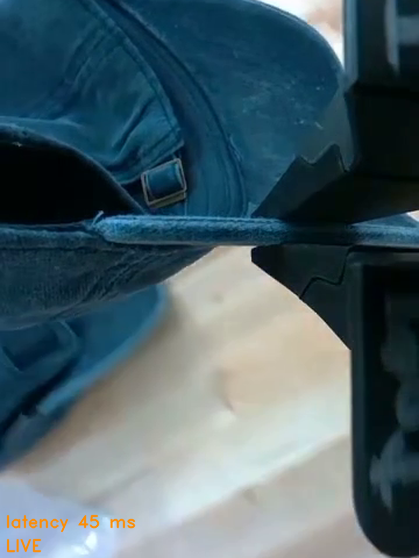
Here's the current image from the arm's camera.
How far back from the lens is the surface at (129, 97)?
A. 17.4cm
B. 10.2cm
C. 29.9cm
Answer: A. 17.4cm
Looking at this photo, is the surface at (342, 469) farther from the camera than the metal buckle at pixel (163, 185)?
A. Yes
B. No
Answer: A. Yes
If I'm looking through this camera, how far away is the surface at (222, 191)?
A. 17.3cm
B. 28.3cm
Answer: A. 17.3cm
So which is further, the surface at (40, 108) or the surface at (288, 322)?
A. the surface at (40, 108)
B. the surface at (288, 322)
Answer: B. the surface at (288, 322)
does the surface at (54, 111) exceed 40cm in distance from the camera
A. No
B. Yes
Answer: A. No
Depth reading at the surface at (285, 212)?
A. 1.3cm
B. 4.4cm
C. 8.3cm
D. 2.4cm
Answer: C. 8.3cm
